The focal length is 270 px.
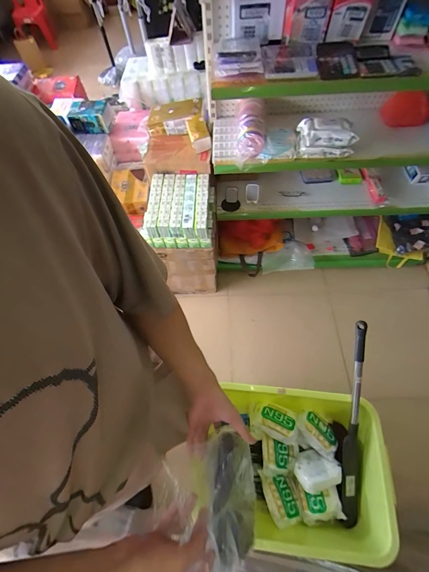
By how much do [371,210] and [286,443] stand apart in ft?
3.826

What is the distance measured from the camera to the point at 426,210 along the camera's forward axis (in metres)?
1.385

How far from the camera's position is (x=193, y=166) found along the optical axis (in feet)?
4.298

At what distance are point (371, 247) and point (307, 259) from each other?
1.461 ft

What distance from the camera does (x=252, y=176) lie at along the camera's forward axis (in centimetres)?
145.6

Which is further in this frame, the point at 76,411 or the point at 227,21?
the point at 227,21

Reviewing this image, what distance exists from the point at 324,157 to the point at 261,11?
0.524 meters

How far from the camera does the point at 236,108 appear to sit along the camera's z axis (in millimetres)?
1249

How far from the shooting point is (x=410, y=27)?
0.918 meters

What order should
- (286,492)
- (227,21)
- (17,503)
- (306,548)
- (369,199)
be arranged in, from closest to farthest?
(17,503)
(306,548)
(286,492)
(227,21)
(369,199)

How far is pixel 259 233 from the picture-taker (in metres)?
1.509

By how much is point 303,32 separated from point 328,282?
121.2 centimetres

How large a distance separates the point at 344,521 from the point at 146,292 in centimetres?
91.3

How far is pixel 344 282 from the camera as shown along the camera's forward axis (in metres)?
1.687

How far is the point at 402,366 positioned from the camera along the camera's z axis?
152.5 centimetres

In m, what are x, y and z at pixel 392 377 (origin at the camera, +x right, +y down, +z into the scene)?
(0.995, 0.511, 1.516)

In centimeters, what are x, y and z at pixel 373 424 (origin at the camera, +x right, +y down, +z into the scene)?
(44.9, 39.2, 76.7)

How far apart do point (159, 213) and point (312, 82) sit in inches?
28.97

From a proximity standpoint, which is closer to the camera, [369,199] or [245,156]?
[245,156]

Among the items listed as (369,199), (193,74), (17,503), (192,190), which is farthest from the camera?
(193,74)

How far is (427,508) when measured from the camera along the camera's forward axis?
122.5 cm

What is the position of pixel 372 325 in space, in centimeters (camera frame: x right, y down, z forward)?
(90.6, 22.7, 155.4)

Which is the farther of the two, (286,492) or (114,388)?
(286,492)
